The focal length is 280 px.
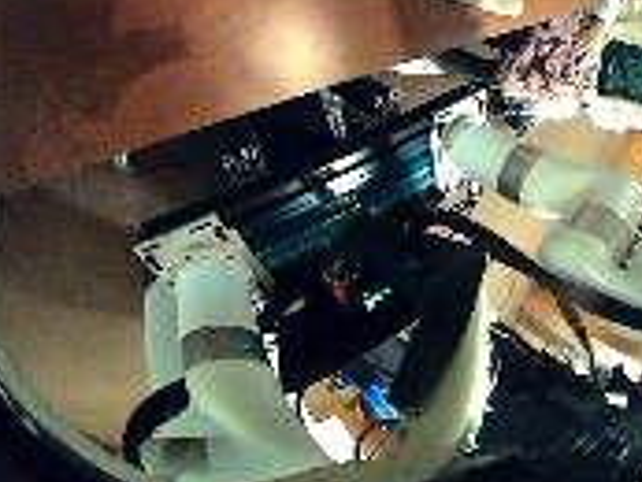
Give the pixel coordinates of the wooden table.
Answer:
[172, 1]

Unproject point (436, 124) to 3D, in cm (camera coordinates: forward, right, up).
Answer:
(39.8, 18.1, 17.3)

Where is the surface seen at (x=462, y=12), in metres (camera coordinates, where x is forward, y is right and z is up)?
(0.236, 0.173, 0.268)

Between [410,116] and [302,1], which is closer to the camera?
[302,1]

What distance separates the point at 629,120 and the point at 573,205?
3.174ft

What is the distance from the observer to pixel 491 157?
359 millimetres

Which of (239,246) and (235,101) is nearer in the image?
(235,101)

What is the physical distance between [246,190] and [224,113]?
0.485 ft

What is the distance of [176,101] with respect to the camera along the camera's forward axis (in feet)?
0.75

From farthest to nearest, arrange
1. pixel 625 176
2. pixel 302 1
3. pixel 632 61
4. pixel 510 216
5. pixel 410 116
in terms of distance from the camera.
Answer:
pixel 510 216 → pixel 632 61 → pixel 410 116 → pixel 625 176 → pixel 302 1

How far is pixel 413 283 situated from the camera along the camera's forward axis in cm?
41.0

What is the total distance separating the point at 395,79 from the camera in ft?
3.41

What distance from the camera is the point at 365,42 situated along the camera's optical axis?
0.772 ft

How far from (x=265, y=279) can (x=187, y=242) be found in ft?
0.44

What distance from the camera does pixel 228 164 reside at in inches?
15.42

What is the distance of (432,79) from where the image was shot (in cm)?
109.9

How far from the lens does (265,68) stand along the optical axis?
229mm

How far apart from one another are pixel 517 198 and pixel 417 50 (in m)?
0.25
